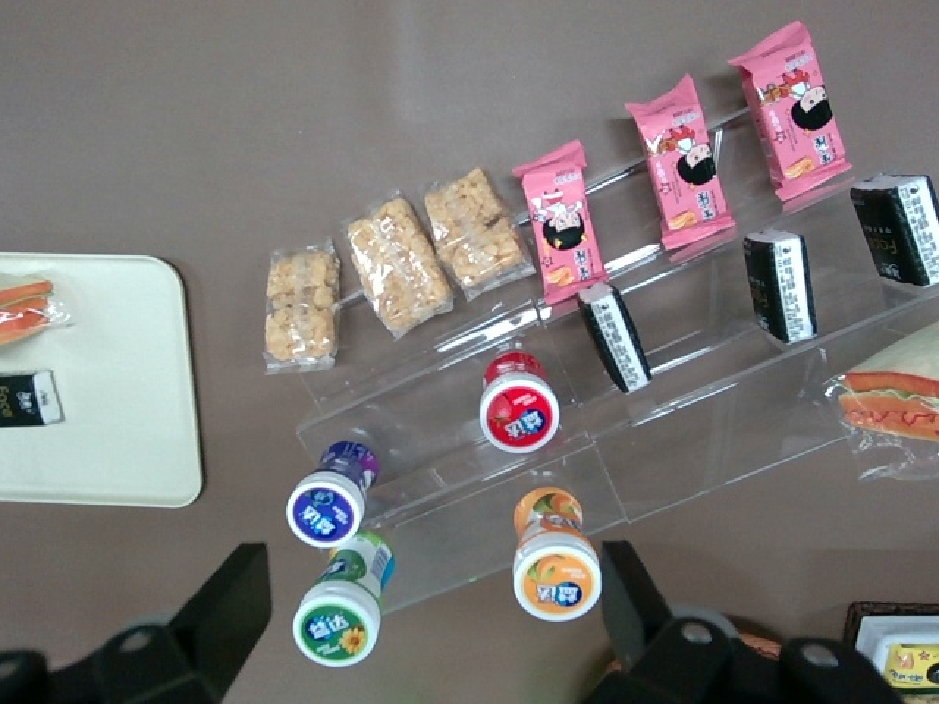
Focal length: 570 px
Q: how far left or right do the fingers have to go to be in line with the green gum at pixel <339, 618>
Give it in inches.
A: Roughly 3.1 inches to the left for the green gum at pixel <339, 618>.
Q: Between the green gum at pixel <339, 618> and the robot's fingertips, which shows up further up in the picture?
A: In the picture, the robot's fingertips appear further up.
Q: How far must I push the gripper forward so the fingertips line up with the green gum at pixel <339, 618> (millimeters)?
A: About 188 millimeters.
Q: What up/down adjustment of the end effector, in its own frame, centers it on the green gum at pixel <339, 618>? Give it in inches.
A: The up/down offset of the green gum at pixel <339, 618> from the tool axis, in the gripper's own frame, is 5.6 inches down.
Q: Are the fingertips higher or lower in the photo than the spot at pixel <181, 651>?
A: In the photo, the fingertips appear higher than the spot at pixel <181, 651>.
